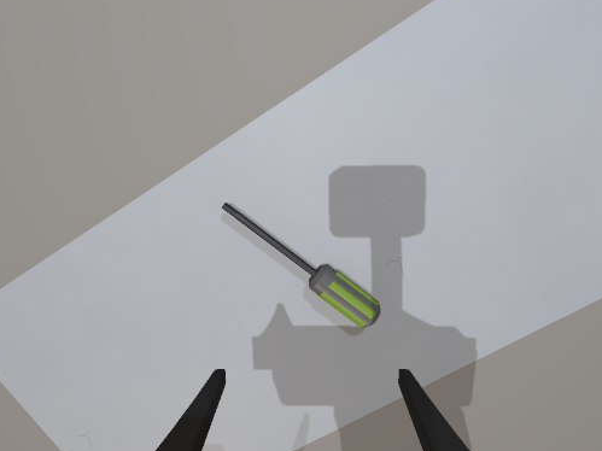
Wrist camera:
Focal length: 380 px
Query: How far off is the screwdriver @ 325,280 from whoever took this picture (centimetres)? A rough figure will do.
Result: ~24 cm
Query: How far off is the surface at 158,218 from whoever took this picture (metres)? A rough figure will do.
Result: ~0.26 m
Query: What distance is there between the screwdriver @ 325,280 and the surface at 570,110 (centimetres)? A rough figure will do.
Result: ~18 cm
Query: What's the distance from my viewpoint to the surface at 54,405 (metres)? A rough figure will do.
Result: ~0.29 m
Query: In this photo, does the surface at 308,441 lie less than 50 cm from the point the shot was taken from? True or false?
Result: true
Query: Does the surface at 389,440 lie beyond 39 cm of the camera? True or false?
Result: false
